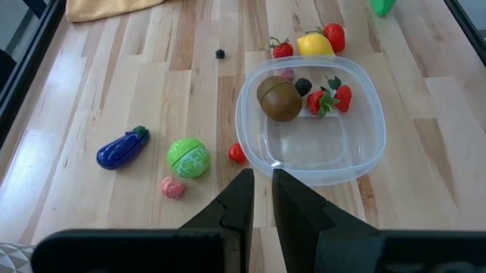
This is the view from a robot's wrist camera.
- If a marble started at the tupperware and rolled straight toward the left edge of the photo, would it cross the photo's centre line?
- yes
- Which of the red berry at [332, 30] or the kiwi would a wiper moving upward from the image's bottom border reach sooner?
- the kiwi
